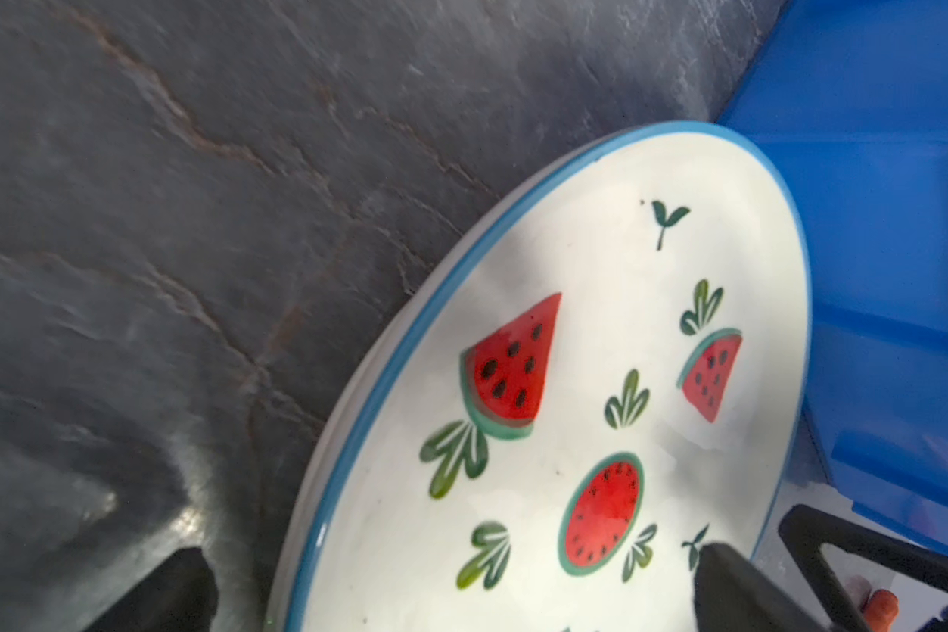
[request] Estimate the gripper-frame move that brings the fingertips to the blue plastic bin near (944, 101). Give it in millimeters.
[reply] 140 to the right, 67 up, 85 forward
